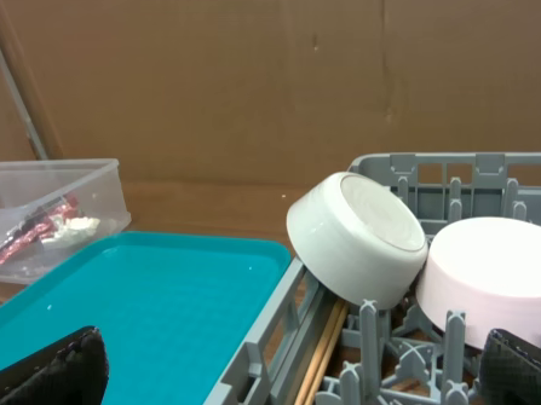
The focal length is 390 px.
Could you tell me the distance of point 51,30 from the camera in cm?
80.6

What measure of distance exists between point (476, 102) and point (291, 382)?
445 millimetres

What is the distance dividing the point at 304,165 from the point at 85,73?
49.6cm

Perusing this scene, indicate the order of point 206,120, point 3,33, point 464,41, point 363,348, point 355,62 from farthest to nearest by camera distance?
point 3,33 → point 206,120 → point 355,62 → point 464,41 → point 363,348

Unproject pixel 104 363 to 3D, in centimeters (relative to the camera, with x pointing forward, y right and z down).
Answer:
(9.7, -4.0, 3.9)

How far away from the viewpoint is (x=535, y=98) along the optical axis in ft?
1.57

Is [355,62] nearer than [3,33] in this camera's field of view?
Yes

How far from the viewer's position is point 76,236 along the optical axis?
0.55 meters

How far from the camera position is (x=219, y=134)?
0.72 m

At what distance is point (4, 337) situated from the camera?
42.0 centimetres

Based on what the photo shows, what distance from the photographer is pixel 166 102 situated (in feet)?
2.44

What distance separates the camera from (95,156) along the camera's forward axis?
913 millimetres

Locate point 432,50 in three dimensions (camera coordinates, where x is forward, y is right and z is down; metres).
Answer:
(0.507, 0.214, -0.201)

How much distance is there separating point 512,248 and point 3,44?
105.9 centimetres

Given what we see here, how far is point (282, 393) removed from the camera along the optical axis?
24.1cm

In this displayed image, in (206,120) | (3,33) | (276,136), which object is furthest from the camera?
(3,33)

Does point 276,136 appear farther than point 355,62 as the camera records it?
Yes

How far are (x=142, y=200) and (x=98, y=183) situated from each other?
176mm

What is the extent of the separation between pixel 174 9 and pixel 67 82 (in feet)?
1.14

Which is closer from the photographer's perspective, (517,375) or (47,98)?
(517,375)

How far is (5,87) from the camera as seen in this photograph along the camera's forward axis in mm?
984

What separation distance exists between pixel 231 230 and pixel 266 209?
7.3 centimetres

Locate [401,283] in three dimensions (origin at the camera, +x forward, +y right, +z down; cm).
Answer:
(27.3, 9.3, 5.8)
